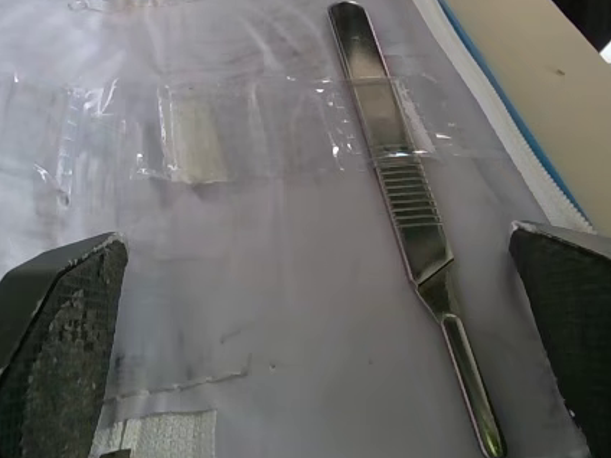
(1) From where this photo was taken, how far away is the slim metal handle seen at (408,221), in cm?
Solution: Depth: 11.0 cm.
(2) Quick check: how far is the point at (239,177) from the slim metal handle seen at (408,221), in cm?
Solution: approx 3.5 cm
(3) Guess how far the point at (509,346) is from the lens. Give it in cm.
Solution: Close to 9.6 cm.
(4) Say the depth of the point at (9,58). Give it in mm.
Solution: Its depth is about 138 mm.
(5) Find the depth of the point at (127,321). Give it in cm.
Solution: 9.6 cm from the camera.
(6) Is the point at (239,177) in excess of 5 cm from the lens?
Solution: Yes.
